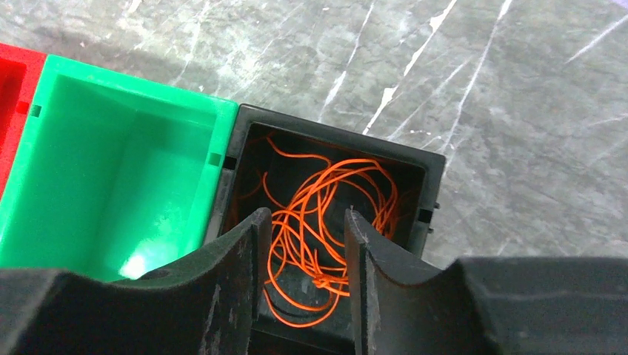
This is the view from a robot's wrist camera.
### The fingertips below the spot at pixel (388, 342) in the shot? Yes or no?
No.

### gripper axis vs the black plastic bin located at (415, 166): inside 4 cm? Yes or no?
no

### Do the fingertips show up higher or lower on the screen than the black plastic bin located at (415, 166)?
The fingertips are lower in the image.

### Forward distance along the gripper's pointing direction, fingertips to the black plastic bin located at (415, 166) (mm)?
37 mm along the approach axis.

